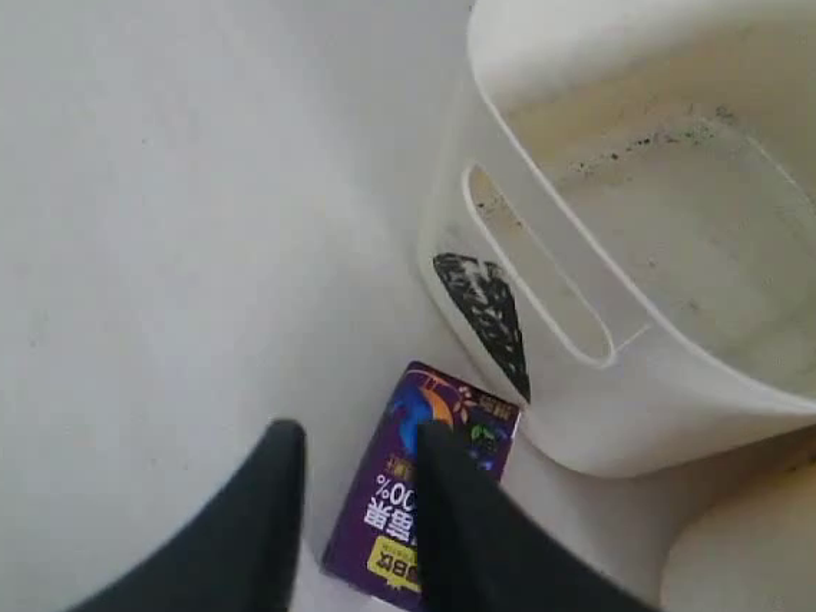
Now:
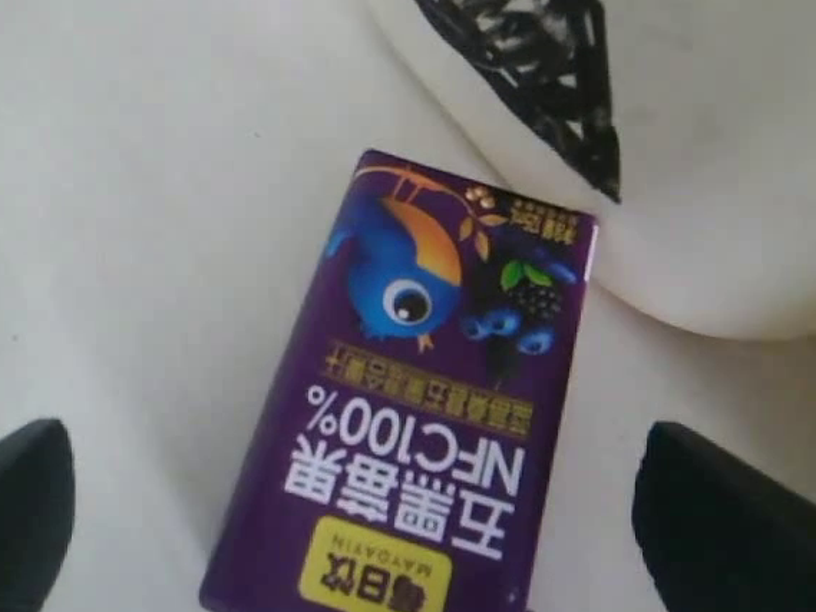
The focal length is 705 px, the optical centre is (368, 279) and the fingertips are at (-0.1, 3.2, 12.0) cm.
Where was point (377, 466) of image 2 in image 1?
[405, 516]
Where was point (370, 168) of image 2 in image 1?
[414, 370]
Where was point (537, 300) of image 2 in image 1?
[487, 445]
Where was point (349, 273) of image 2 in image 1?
[399, 422]
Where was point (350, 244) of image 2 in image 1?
[401, 408]
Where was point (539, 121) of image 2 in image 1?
[498, 359]
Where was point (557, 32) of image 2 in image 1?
[504, 330]
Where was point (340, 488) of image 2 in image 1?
[388, 523]
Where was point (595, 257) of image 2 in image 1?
[519, 427]
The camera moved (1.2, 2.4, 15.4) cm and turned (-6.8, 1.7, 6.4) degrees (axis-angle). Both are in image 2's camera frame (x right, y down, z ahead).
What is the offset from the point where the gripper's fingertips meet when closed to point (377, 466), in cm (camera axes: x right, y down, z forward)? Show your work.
Same point in image 1: (405, 516)
Lens distortion: small
With the camera's turn undone = (405, 516) rotated by (6.8, -1.7, -6.4) degrees = (404, 422)
Disparity in y = 422 - 466 = -44 px
Pixels from centre = 422 - 279 = 143 px
Depth = (focal length * move down - pixels from centre * move ahead) / disparity = (705 * 2.4 - 143 * 15.4) / (-44) = (1692 - 2202.2) / (-44) = -510.2 / (-44) = 11.6 cm
Right of the camera = (x - centre x) * depth / focal length = (377 - 368) * 11.6 / 705 = 0.1 cm
Down from the camera = (y - centre y) * depth / focal length = (466 - 279) * 11.6 / 705 = 3.1 cm
Offset = (right, down, depth) - fingertips = (0.1, 3.1, 11.6) - (-0.1, 3.2, 12.0) = (0.2, -0.1, -0.4) cm
Is that point where the fingertips would close? yes
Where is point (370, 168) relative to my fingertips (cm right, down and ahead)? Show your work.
Same point in image 1: (414, 370)
Lens distortion: small
With the camera's turn undone = (414, 370) rotated by (6.8, -1.7, -6.4) degrees = (398, 281)
Disparity in y = 281 - 168 = 113 px
Pixels from centre = 281 - 279 = 2 px
Depth = (focal length * move down - pixels from centre * move ahead) / disparity = (705 * 2.4 - 2 * 15.4) / 113 = (1692 - 30.8) / 113 = 1661.2 / 113 = 14.7 cm
Right of the camera = (x - centre x) * depth / focal length = (370 - 368) * 14.7 / 705 = 0.0 cm
Down from the camera = (y - centre y) * depth / focal length = (168 - 279) * 14.7 / 705 = -2.3 cm
Offset = (right, down, depth) - fingertips = (0.0, -2.3, 14.7) - (-0.1, 3.2, 12.0) = (0.1, -5.5, 2.7) cm
Is that point where the fingertips would close? no
